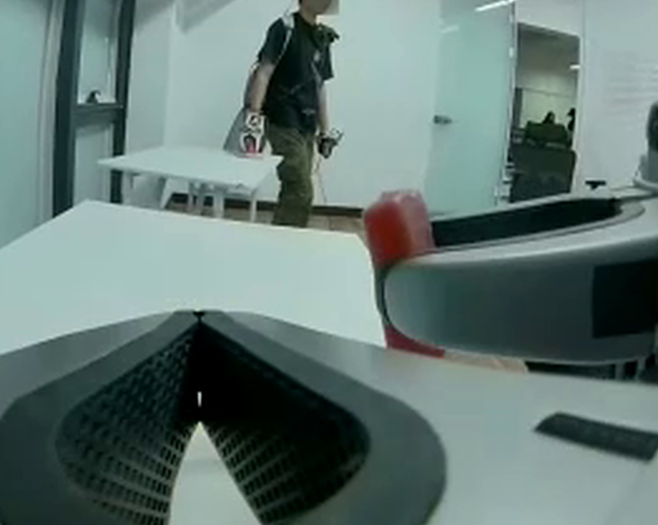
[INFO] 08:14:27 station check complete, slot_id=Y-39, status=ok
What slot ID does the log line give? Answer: Y-39
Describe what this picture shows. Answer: A wrist or gripper camera looks past dark gripper fingers and a white tabletop toward a person in a black shirt and green trousers standing in a white-walled room.
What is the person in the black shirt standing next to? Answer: A white table
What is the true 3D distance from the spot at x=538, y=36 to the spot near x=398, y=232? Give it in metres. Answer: around 4.80 m
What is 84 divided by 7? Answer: 12
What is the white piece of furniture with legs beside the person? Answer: A table
